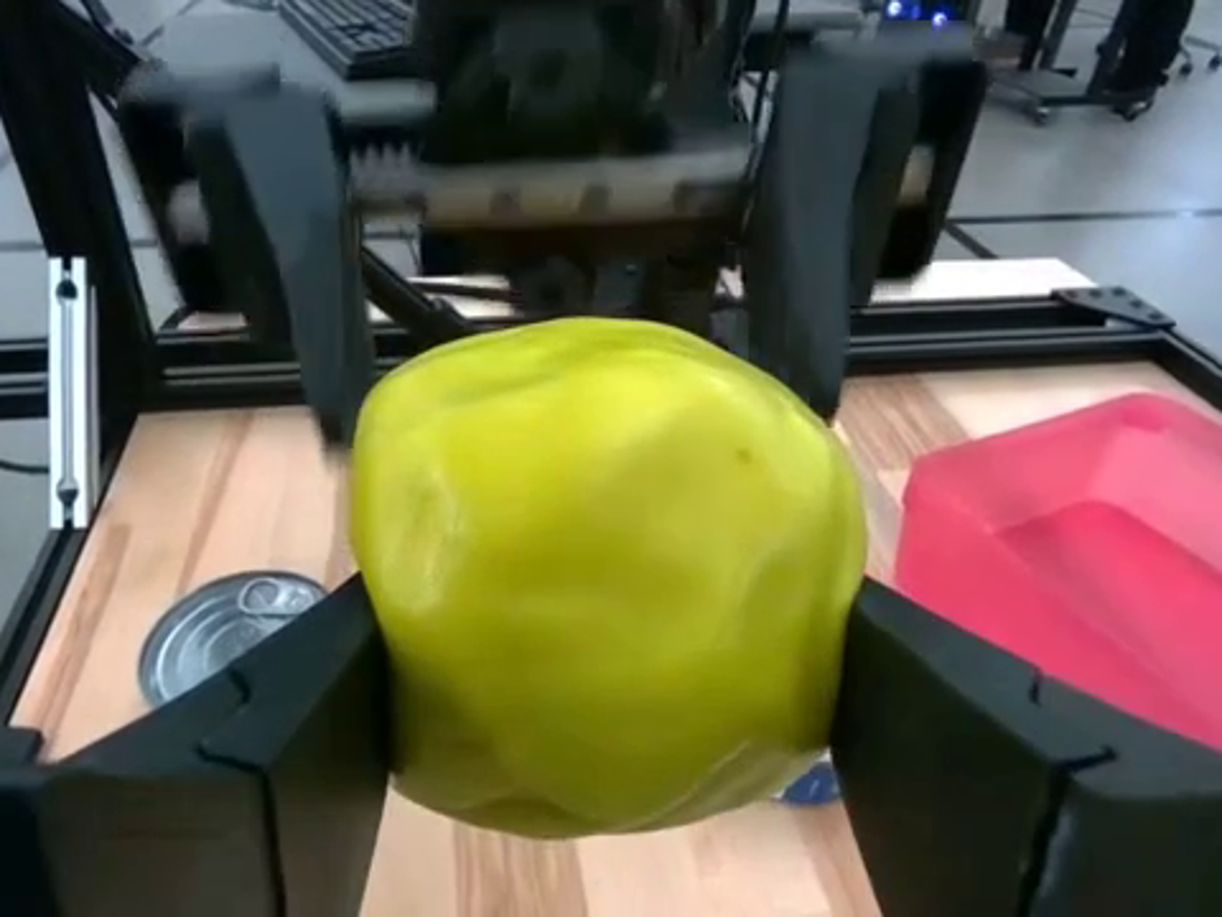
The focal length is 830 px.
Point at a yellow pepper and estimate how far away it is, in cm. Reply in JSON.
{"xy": [607, 526], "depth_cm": 7.7}
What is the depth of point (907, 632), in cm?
8.5
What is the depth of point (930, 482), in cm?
39.6
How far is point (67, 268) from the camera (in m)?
0.46
